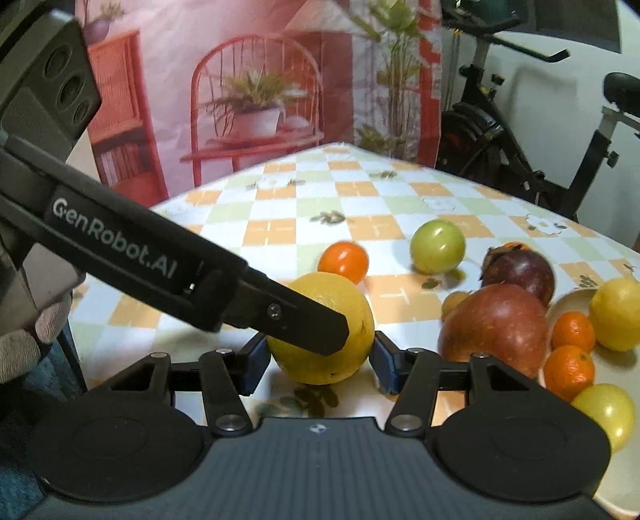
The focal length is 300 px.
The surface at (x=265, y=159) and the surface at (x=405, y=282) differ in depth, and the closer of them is the surface at (x=405, y=282).
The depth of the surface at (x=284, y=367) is 12.6 centimeters.
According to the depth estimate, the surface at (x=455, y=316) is 14.2 centimeters from the camera.
